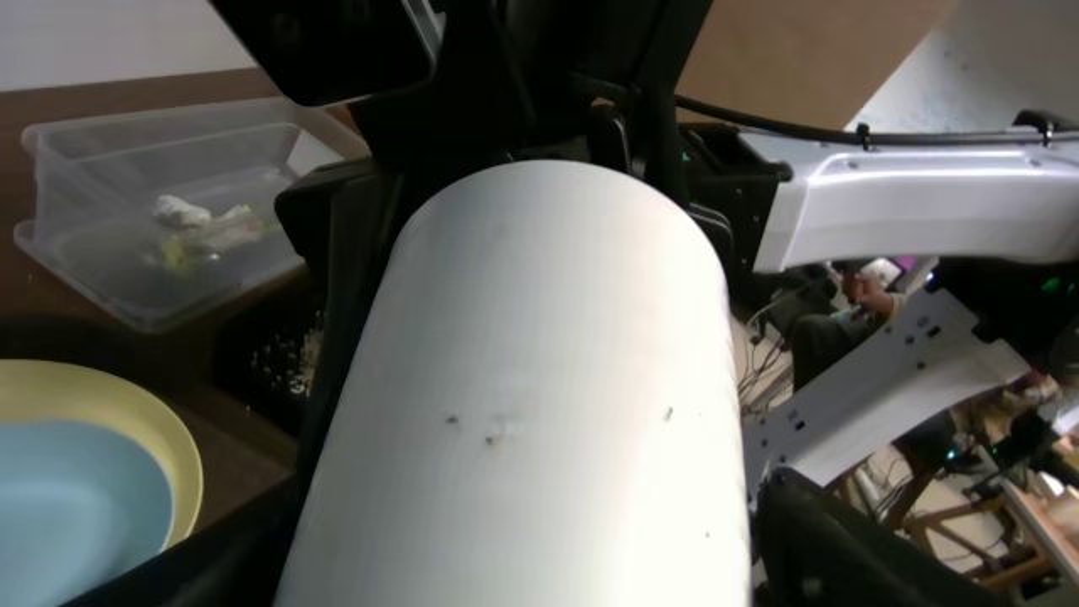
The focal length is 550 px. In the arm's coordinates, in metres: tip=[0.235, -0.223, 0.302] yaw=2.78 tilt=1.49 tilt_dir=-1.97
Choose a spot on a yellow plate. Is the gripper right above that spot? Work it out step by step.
Yellow plate: at (51, 390)
Where the gripper would land: (538, 498)
Error right in the picture: about -0.195 m
Error up in the picture: about 0.203 m
Picture right, in the arm's axes = (cos(yaw), sin(yaw)) = (cos(2.78), sin(2.78)) = (-0.935, 0.354)
Picture up, in the arm's axes = (-sin(yaw), cos(yaw)) = (-0.354, -0.935)
Move = error right * picture right + error up * picture up = -0.195 * (-0.935, 0.354) + 0.203 * (-0.354, -0.935) = (0.110, -0.259) m
Goal = tip + move = (0.235, -0.223) + (0.110, -0.259) = (0.345, -0.482) m
Length of the move = sqrt(0.110^2 + (-0.259)^2) = 0.281 m
Lined up (within 0.02 m)? 0.281 >= 0.02, so no
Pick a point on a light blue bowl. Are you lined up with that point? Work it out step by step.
Light blue bowl: at (85, 483)
Where the gripper would land: (538, 498)
Error right in the picture: about -0.139 m
Error up in the picture: about 0.152 m
Picture right, in the arm's axes = (cos(yaw), sin(yaw)) = (cos(2.78), sin(2.78)) = (-0.935, 0.354)
Picture up, in the arm's axes = (-sin(yaw), cos(yaw)) = (-0.354, -0.935)
Move = error right * picture right + error up * picture up = -0.139 * (-0.935, 0.354) + 0.152 * (-0.354, -0.935) = (0.076, -0.191) m
Goal = tip + move = (0.235, -0.223) + (0.076, -0.191) = (0.311, -0.414) m
Length of the move = sqrt(0.076^2 + (-0.191)^2) = 0.206 m
Lined up (within 0.02 m)? 0.206 >= 0.02, so no
